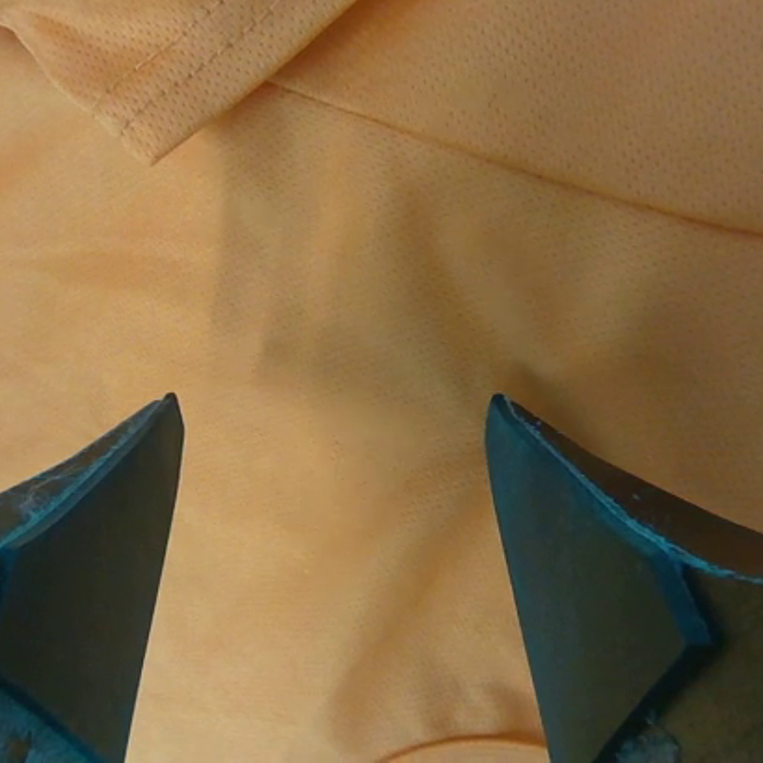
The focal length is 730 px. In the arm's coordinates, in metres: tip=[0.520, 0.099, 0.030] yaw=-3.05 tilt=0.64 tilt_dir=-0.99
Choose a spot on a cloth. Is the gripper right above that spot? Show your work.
Cloth: at (334, 157)
Spot straight below the gripper: (356, 389)
Error right in the image ≈ -0.004 m
Error up in the image ≈ 0.051 m
Image right, in the arm's axes = (cos(yaw), sin(yaw)) = (cos(-3.05), sin(-3.05)) = (-0.996, -0.091)
Image up, in the arm's axes = (-sin(yaw), cos(yaw)) = (0.091, -0.996)
Move = error right * image right + error up * image up = -0.004 * (-0.996, -0.091) + 0.051 * (0.091, -0.996) = (0.009, -0.050) m
New position = tip + move = (0.520, 0.099) + (0.009, -0.050) = (0.529, 0.049) m
Length of the move = sqrt(0.009^2 + (-0.050)^2) = 0.051 m
Lined up (within 0.02 m)? 0.051 >= 0.02, so no
